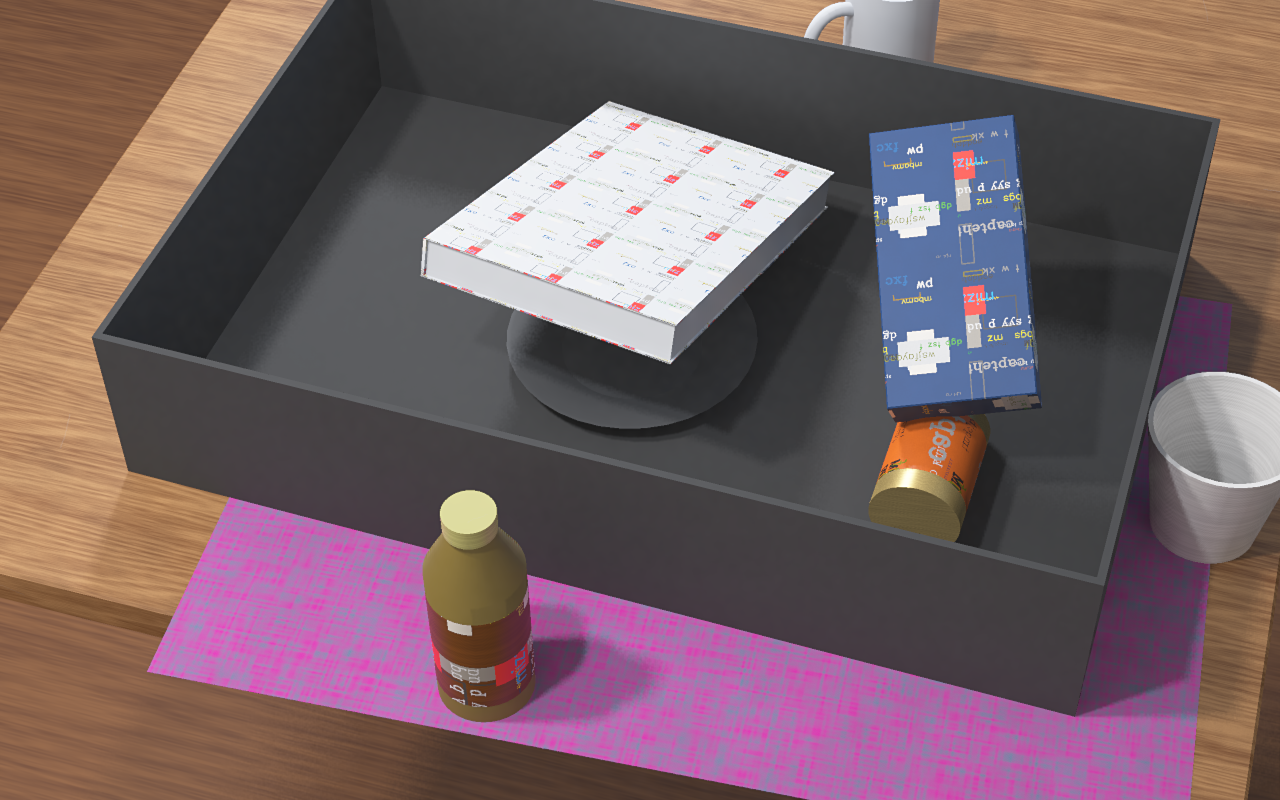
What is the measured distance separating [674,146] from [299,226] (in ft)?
0.884

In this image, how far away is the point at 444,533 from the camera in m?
1.192

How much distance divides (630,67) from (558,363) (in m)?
0.242

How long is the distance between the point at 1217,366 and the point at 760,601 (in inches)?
14.74

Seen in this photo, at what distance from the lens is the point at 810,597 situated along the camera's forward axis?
1.282 m

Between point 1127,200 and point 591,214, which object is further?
point 1127,200

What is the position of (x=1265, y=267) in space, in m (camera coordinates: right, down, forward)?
(0.424, -0.090, 1.528)

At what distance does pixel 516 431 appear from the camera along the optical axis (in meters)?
1.431

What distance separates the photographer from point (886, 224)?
4.486ft

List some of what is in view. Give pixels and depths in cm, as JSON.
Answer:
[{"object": "bottle", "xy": [930, 475], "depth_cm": 132.8}]

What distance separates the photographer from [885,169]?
4.517ft

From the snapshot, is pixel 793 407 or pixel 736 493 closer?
pixel 736 493

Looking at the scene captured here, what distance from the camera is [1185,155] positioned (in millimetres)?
1473

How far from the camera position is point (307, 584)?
53.27 inches

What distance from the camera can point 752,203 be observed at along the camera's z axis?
4.763ft

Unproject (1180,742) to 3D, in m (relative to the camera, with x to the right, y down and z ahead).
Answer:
(0.304, 0.193, 1.268)

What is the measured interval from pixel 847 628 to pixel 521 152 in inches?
19.32
